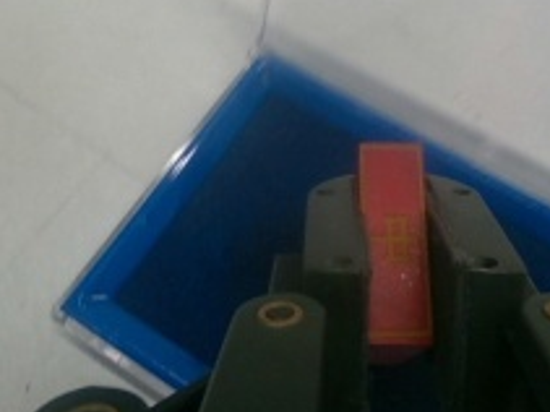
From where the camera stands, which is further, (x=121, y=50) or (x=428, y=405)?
(x=121, y=50)

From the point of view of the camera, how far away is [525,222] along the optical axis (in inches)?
5.24

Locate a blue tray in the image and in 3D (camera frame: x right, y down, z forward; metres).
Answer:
[204,222], at (-0.017, 0.004, 0.140)

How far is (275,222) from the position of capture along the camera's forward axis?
139 millimetres

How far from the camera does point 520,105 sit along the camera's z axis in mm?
161

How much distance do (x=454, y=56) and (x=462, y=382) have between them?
0.396ft

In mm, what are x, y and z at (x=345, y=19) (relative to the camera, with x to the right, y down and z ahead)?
(22, -59, 176)

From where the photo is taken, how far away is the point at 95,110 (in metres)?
0.172

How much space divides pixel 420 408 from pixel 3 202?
122mm

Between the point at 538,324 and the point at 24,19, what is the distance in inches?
7.02

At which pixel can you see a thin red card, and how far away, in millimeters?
[394, 243], 91 millimeters

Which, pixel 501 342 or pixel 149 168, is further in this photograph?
pixel 149 168

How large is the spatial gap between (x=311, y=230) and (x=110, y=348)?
0.067 m

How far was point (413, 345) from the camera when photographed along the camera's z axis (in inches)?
3.34

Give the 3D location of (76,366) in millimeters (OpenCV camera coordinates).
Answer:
(-48, 39, 146)

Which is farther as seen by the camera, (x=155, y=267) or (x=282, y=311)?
(x=155, y=267)

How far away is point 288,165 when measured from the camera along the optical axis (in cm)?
14.4

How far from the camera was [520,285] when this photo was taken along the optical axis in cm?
7.2

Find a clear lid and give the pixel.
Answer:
(514, 37)

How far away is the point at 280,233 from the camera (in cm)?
13.8
